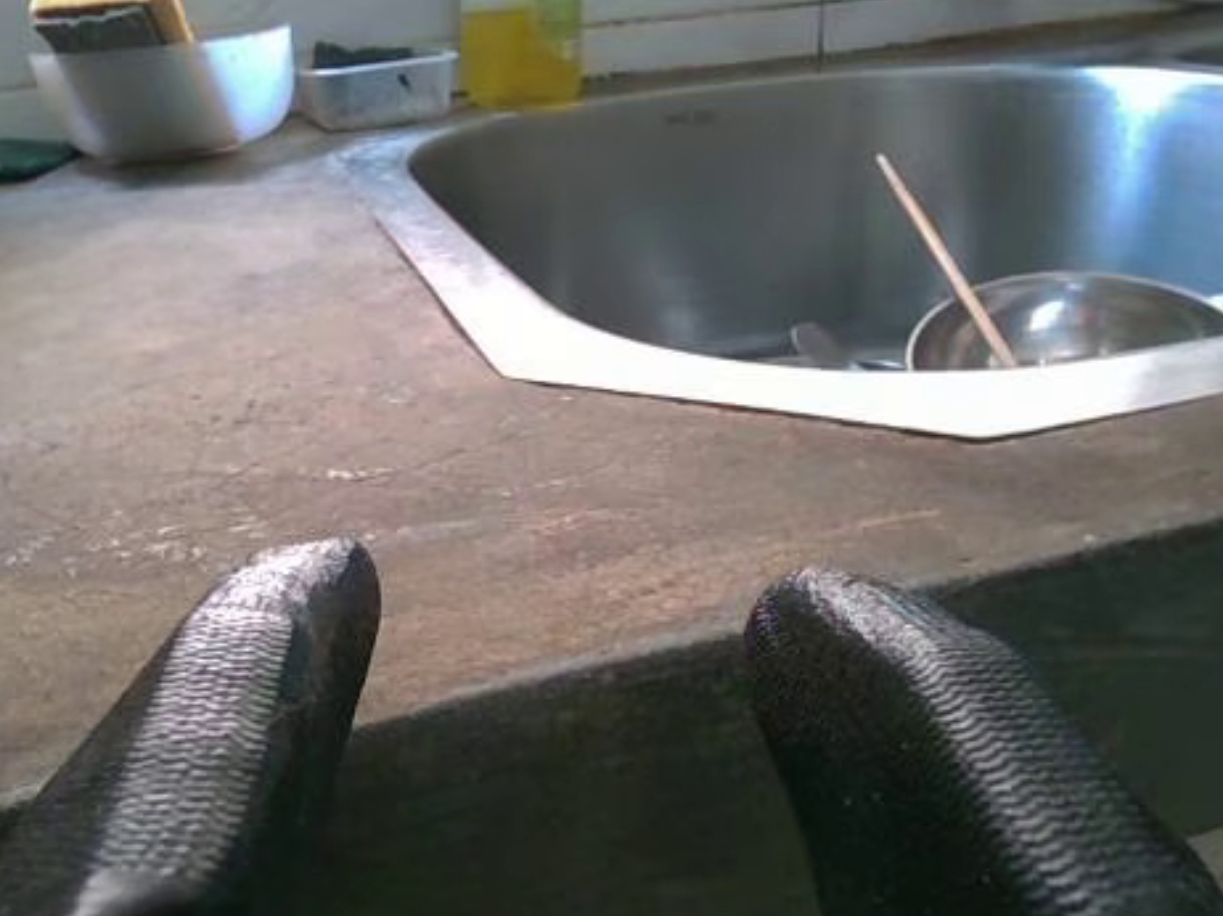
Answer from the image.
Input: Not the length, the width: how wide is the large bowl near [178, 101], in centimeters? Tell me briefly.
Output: 5.3 centimetres, roughly.
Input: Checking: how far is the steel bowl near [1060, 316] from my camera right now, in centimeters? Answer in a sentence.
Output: The camera is 51.1 centimetres from the steel bowl near [1060, 316].
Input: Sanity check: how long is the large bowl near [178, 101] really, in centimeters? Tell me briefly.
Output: Around 11.7 centimetres long.
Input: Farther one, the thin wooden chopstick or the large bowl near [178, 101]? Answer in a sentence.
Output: The thin wooden chopstick, it's more distant.
